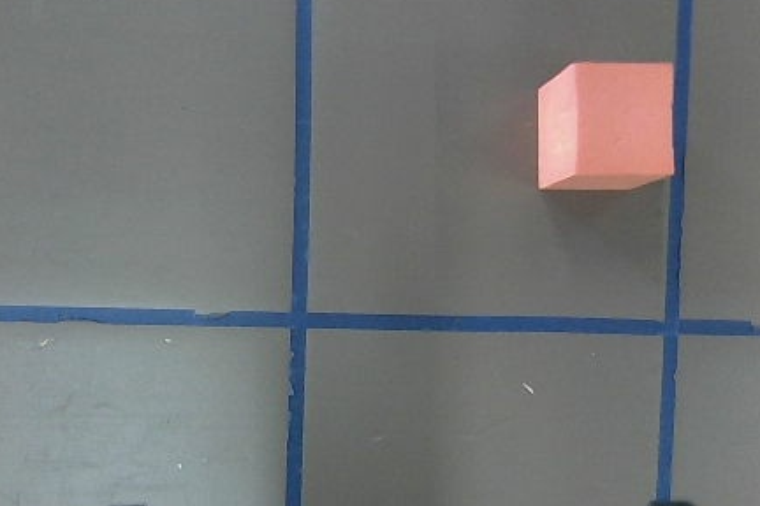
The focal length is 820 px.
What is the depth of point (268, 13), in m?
0.500
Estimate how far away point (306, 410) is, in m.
0.512
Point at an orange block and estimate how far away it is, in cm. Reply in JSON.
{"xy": [606, 113], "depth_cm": 45.8}
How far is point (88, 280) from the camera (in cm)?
49.8
